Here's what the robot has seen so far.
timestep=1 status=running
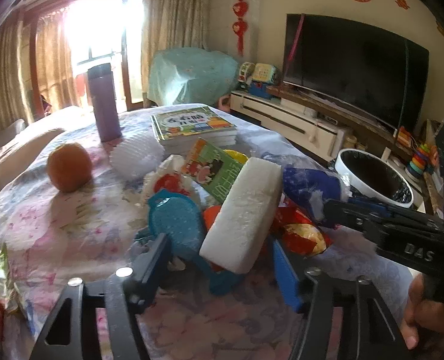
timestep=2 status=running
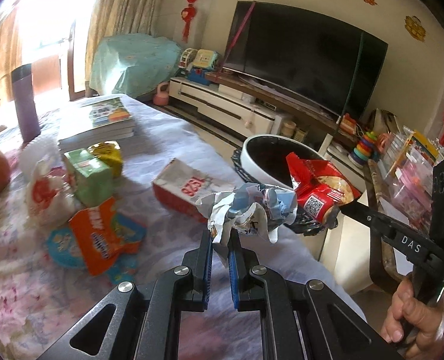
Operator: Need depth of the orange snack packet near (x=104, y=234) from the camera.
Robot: 0.129 m
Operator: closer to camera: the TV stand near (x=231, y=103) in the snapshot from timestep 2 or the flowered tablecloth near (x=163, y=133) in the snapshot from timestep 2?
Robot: the flowered tablecloth
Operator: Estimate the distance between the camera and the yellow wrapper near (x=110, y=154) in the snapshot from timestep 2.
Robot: 0.206 m
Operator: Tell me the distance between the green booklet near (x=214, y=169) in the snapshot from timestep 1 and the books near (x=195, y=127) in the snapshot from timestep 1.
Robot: 0.191 m
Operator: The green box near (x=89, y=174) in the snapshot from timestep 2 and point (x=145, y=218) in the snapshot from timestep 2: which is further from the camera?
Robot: point (x=145, y=218) in the snapshot from timestep 2
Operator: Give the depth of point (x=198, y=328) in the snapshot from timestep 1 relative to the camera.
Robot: 0.111 m
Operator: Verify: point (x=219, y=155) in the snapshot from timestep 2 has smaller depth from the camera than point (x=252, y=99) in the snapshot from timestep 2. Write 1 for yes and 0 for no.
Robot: 1
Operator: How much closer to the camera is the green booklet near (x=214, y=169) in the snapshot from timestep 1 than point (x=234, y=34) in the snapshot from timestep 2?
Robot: 0.941 m
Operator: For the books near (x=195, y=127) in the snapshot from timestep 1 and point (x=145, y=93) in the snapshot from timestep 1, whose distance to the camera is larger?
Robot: point (x=145, y=93) in the snapshot from timestep 1
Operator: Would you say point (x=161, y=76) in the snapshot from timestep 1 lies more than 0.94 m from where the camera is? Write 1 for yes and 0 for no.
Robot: 1
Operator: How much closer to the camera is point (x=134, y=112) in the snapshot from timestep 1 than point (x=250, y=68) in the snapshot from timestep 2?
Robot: 0.742 m
